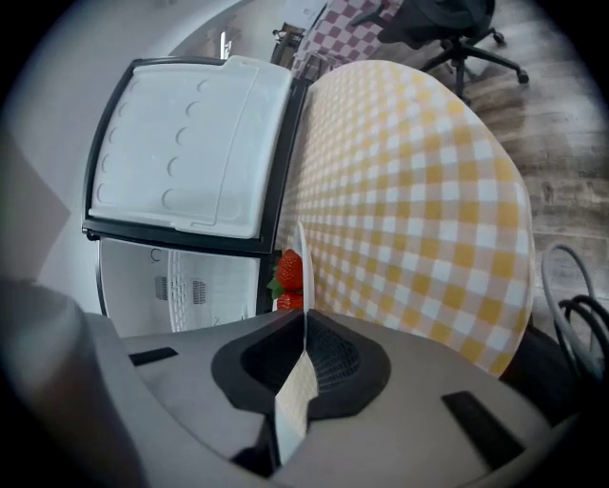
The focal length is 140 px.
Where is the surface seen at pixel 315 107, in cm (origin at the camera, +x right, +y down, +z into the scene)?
(1.9, -27.9, 23.6)

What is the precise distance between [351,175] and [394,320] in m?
0.137

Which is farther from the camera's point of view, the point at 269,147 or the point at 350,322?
the point at 269,147

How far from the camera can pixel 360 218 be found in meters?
0.125

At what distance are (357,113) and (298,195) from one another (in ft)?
0.561

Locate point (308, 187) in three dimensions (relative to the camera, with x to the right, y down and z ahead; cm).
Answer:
(0.4, -9.0, 23.3)

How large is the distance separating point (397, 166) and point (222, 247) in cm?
28.3

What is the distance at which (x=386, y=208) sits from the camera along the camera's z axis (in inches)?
3.94

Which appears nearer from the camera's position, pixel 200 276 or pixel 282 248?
pixel 282 248

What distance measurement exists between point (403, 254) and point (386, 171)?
0.067m

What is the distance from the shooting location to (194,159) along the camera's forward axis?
0.191 m

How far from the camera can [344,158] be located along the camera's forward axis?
151mm

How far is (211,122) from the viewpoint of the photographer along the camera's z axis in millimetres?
178

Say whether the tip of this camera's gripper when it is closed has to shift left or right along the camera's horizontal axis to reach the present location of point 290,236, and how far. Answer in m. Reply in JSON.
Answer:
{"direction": "left", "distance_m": 0.025}

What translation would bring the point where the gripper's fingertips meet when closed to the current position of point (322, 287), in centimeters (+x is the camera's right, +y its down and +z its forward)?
(2.6, 0.3, 6.2)

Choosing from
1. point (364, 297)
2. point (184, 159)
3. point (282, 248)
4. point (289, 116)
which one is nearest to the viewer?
point (364, 297)

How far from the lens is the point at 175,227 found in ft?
0.643

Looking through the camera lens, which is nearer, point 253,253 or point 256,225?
point 256,225

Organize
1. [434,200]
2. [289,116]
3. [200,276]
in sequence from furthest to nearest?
[200,276]
[289,116]
[434,200]

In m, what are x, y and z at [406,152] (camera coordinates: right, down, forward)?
(0.074, -0.065, 0.083)

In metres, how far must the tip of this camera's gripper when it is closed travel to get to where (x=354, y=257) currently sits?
0.066

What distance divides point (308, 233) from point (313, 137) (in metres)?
0.179

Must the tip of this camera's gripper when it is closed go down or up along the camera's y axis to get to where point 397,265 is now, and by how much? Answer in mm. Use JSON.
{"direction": "up", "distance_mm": 36}

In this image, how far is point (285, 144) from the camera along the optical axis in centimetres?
23.6

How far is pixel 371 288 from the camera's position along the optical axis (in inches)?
4.15

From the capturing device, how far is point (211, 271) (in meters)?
0.458

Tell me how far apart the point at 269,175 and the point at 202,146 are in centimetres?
13.3
